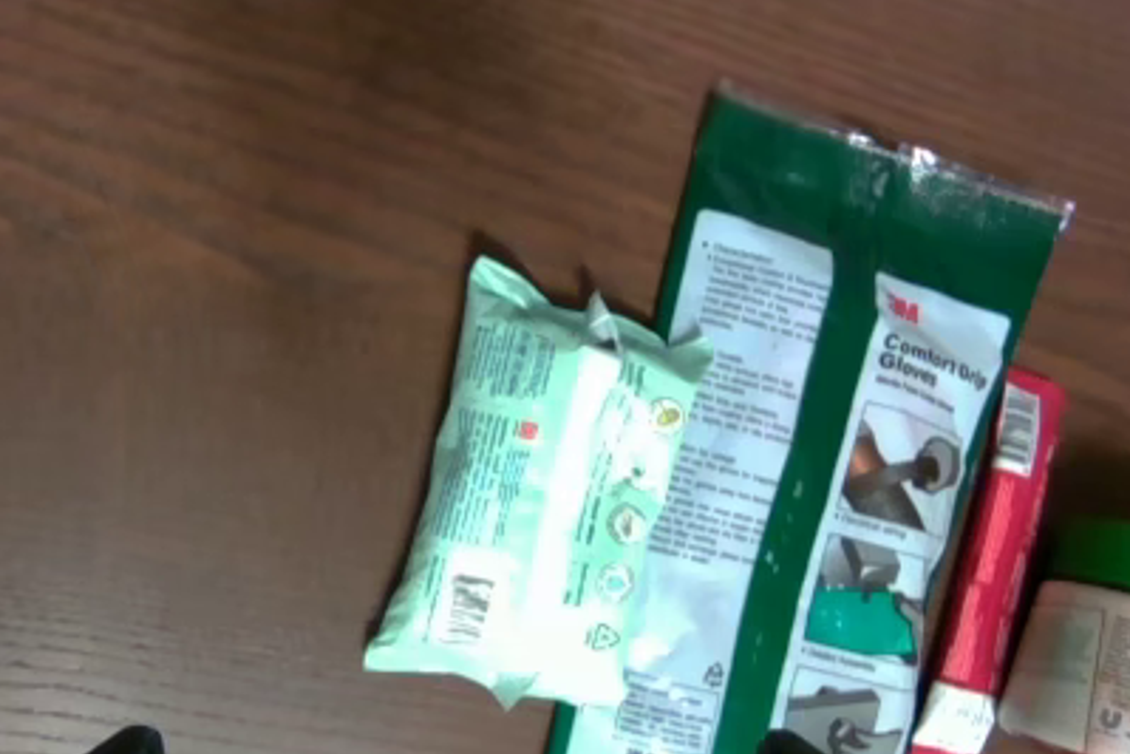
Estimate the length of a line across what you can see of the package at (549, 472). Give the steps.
True size ~ 12.6 cm
Opposite edges: (490, 690), (597, 302)
Size in pixels = sqrt((597 - 490)**2 + (690 - 302)**2) = 402 px
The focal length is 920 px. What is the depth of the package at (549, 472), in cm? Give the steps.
Distance from the camera = focal length * true size / size in pixels = 920 * 12.6 / 402 = 28.8 cm
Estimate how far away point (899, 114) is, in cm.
33.8
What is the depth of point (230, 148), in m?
0.283
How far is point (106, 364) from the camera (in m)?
0.277
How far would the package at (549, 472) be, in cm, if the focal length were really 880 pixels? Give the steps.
Distance from the camera = focal length * true size / size in pixels = 880 * 12.6 / 402 = 27.6 cm
